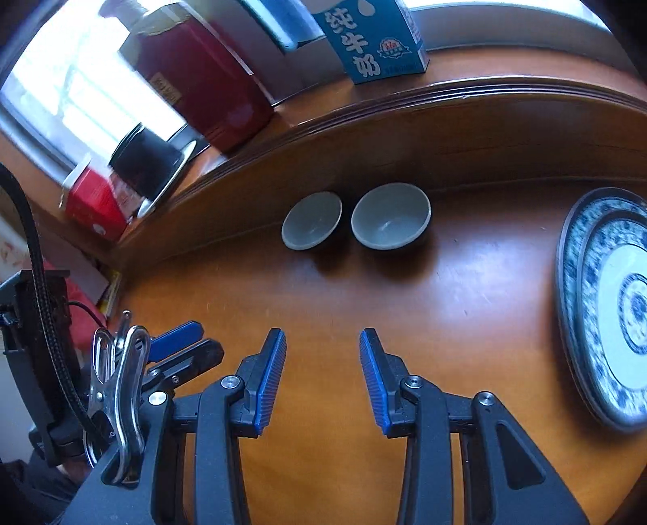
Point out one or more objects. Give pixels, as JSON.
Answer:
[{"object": "red container", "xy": [97, 202]}, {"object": "blue-and-white patterned plate", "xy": [610, 307]}]

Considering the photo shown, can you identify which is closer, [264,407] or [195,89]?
[264,407]

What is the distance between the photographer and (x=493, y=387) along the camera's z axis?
0.11 meters

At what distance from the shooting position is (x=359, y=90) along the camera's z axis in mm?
152

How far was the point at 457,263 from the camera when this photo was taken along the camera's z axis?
0.514 ft

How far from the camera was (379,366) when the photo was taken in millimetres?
83

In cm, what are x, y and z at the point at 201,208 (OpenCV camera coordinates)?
(-14.4, -7.5, 26.4)

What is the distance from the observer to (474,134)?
5.25 inches

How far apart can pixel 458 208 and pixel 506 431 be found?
0.543ft

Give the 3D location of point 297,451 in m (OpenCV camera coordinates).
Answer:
(-0.019, 0.136, 0.152)

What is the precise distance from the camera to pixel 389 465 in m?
0.12

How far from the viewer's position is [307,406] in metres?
0.17

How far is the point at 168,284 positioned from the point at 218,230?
16.0cm

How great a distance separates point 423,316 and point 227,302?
0.20 metres

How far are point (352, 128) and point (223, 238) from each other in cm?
23.1

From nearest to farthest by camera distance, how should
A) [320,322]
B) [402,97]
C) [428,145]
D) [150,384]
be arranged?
[150,384] → [402,97] → [428,145] → [320,322]

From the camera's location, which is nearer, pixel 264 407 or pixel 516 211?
pixel 264 407

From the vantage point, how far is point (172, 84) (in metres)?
0.13
